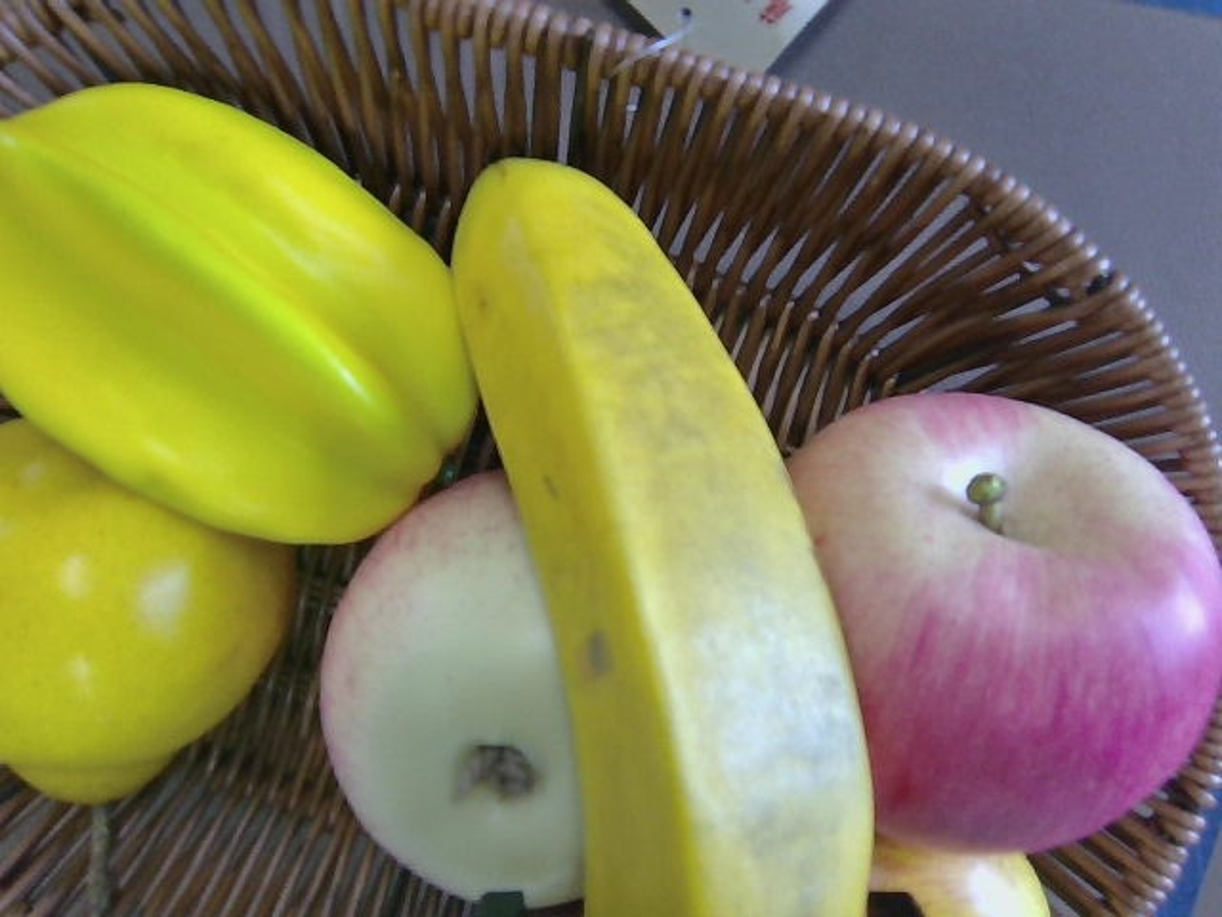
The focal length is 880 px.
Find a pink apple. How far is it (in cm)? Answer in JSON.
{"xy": [1037, 660], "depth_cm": 12.9}
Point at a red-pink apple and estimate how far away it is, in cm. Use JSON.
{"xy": [447, 736], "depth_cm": 14.7}
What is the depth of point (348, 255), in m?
0.158
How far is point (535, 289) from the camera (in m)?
0.145
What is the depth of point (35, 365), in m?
0.153
